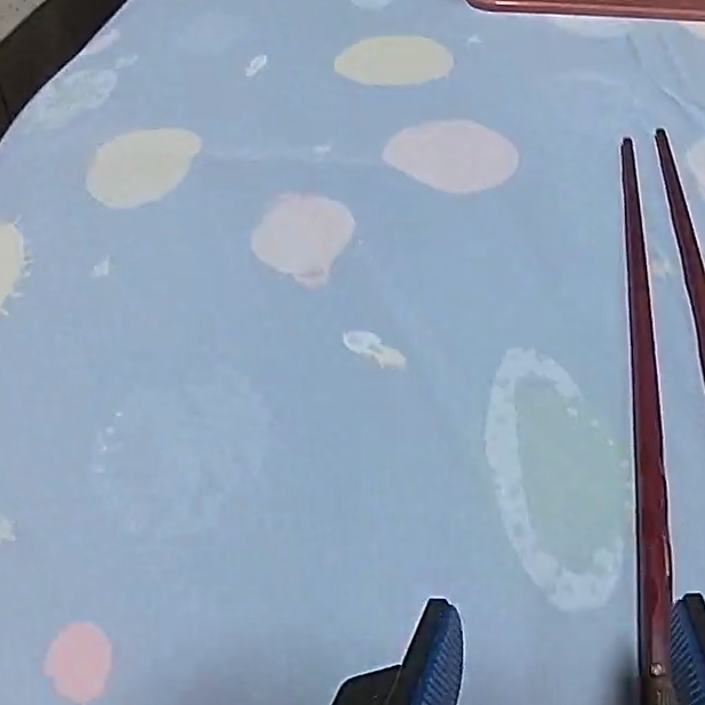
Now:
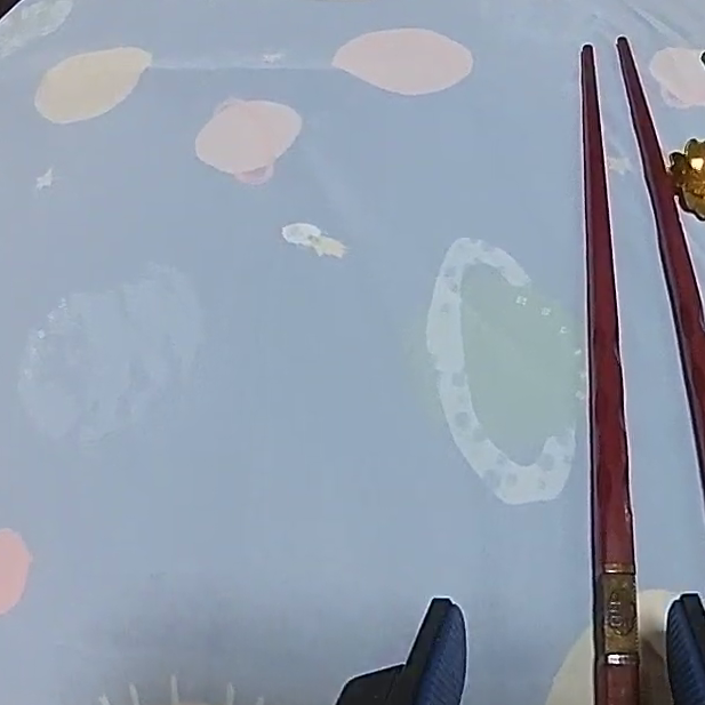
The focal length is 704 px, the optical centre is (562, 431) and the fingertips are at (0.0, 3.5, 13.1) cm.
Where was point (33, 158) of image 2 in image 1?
[88, 243]
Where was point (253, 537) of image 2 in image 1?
[326, 639]
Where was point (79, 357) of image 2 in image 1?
[149, 455]
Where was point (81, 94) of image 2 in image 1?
[133, 177]
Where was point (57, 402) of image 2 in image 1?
[130, 500]
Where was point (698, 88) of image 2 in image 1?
out of view
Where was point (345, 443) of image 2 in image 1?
[411, 552]
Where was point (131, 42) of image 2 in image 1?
[180, 124]
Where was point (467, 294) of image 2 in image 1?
[521, 405]
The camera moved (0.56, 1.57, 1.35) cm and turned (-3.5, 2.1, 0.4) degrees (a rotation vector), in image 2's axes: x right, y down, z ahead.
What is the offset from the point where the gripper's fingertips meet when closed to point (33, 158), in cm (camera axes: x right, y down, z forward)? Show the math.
Match in image 1: (88, 243)
Lens distortion: too large to triangulate
Depth ~ 17.3 cm
Right of the camera ~ -17.7 cm
Down from the camera ~ -9.1 cm
From the fingertips = (right, down, depth) - fingertips = (-17.7, -9.1, 17.3) - (0.0, 3.5, 13.1) = (-17.7, -12.6, 4.2) cm
If I closed now, would that point be between the fingertips? no
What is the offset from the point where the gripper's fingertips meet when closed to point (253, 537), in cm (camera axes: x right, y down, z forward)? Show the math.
Match in image 1: (326, 639)
Lens distortion: too large to triangulate
Depth ~ 13.0 cm
Right of the camera ~ -6.2 cm
Down from the camera ~ 2.1 cm
From the fingertips = (right, down, depth) - fingertips = (-6.2, 2.1, 13.0) - (0.0, 3.5, 13.1) = (-6.2, -1.4, -0.1) cm
If I closed now, would that point be between the fingertips? no
